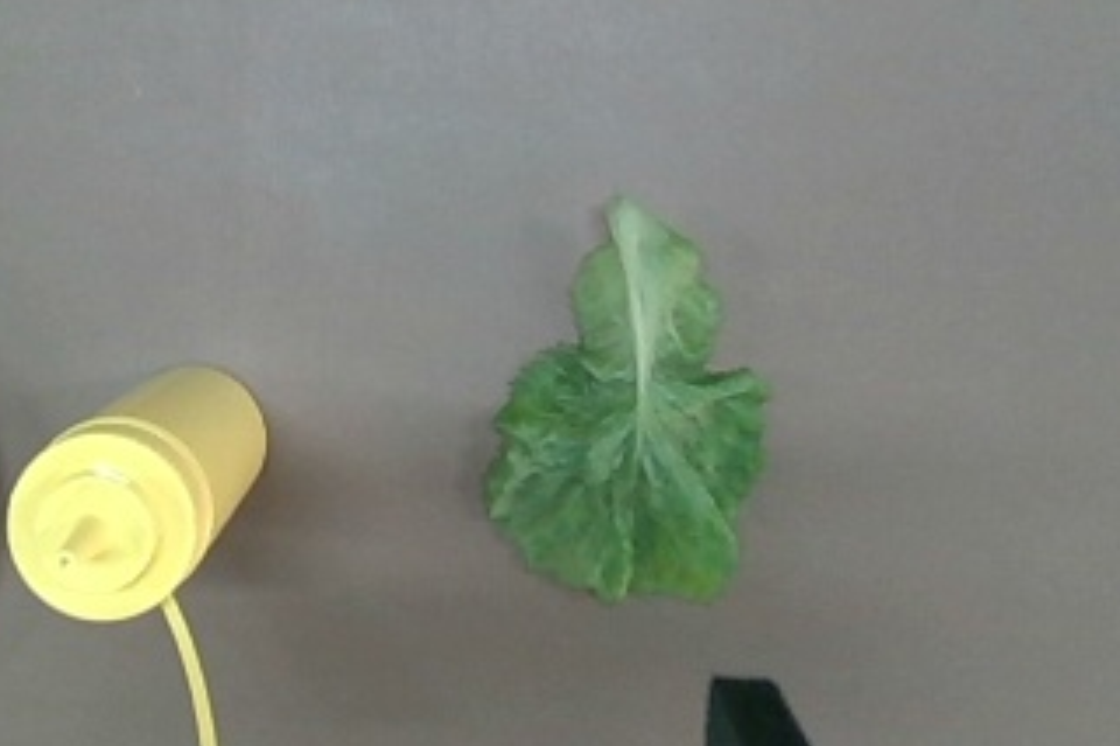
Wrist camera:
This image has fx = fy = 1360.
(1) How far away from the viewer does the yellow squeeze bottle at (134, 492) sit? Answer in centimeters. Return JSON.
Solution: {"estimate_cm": 43}
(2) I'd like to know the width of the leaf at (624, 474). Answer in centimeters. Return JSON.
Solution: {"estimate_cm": 11}
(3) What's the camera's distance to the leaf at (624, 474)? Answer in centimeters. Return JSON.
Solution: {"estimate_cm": 58}
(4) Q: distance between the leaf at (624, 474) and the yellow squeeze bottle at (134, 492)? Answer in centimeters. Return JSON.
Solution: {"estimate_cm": 23}
